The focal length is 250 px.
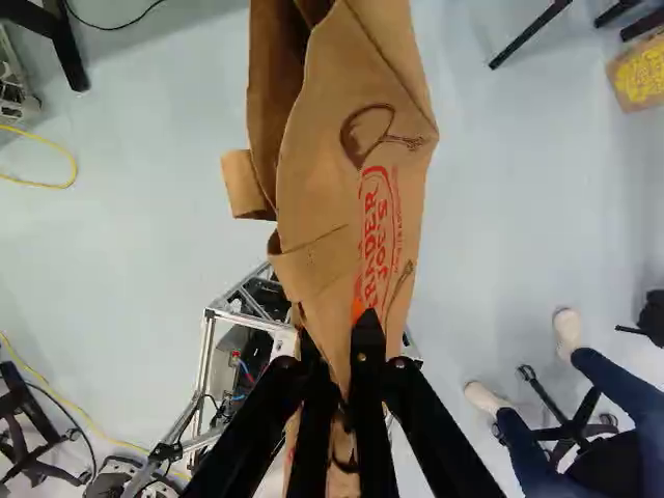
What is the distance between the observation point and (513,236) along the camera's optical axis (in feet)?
3.553

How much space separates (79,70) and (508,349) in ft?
7.434

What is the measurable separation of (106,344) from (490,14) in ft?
7.554

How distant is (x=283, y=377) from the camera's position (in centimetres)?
11.8

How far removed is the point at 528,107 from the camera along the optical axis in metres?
0.961

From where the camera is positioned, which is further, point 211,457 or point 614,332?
point 614,332

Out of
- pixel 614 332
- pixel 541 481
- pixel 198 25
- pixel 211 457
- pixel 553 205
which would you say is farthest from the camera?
pixel 614 332

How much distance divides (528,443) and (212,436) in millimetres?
1185

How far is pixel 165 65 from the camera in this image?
0.968 meters

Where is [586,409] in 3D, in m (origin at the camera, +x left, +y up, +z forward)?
(-1.178, -0.723, 1.139)

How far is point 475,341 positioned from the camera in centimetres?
120.6

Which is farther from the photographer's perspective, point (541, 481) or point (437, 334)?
point (437, 334)

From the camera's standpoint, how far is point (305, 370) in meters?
0.125

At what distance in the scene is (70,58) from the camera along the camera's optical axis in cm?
92.8

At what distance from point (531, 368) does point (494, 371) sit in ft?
0.581

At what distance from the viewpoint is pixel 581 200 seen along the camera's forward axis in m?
1.042

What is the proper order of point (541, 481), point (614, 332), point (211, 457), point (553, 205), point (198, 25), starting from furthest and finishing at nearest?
1. point (614, 332)
2. point (553, 205)
3. point (198, 25)
4. point (541, 481)
5. point (211, 457)

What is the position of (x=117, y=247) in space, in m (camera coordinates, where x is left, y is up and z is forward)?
(1.058, 0.052, 1.161)

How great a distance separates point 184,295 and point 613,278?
80.59 inches

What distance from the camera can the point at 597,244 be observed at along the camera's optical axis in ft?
3.557

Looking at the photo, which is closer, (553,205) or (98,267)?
(553,205)

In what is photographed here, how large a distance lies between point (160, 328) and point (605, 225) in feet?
7.093

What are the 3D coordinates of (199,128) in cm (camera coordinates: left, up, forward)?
(58.6, 54.1, 102.2)
